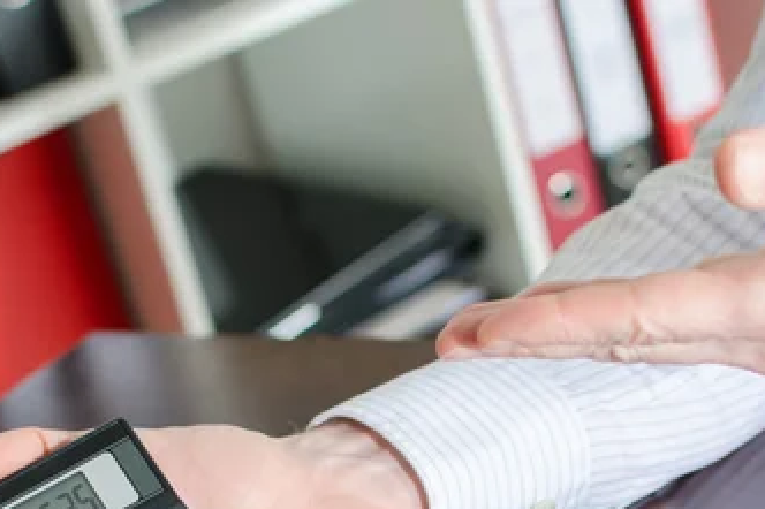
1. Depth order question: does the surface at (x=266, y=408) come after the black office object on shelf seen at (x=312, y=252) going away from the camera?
No
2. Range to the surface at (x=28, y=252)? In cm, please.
164.2 cm
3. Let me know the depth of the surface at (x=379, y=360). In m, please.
1.104 m
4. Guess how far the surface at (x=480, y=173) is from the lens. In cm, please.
178.3 cm
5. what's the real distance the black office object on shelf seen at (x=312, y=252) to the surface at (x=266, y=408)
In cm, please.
70.7 cm
